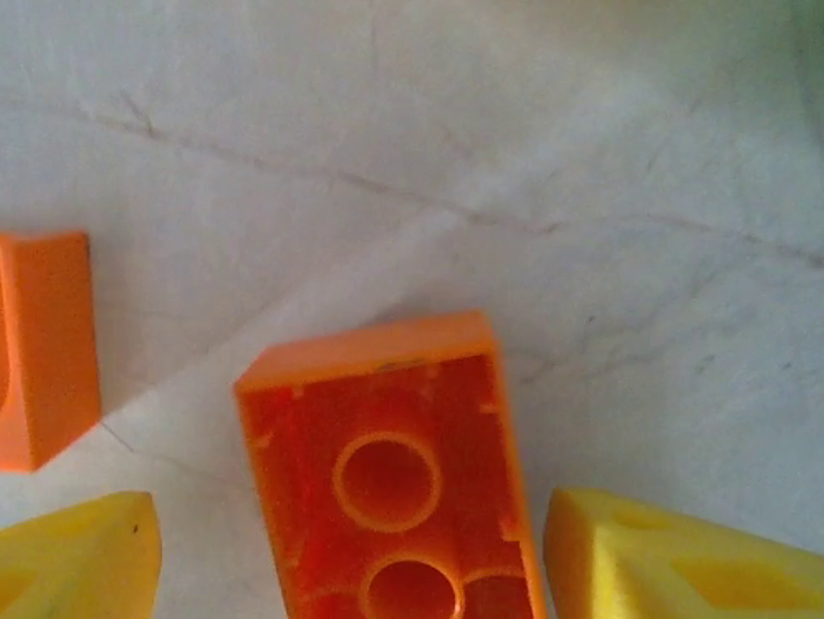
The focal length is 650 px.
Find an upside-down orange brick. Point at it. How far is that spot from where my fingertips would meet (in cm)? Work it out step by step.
Where the fingertips would meet: at (350, 523), depth ≈ 9.3 cm
Upside-down orange brick: at (389, 515), depth ≈ 7.9 cm
Ahead = object depth - fingertip depth = 7.9 - 9.3 = -1.4 cm
Right of the fingertips ≈ 0.5 cm
Down from the fingertips ≈ -0.6 cm
Total distance = √(ahead² + right² + down²) = √((-1.4)² + 0.5² + (-0.6)²) = 1.6 cm
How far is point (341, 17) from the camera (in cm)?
9.1
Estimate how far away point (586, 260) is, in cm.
9.2
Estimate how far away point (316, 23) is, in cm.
9.2
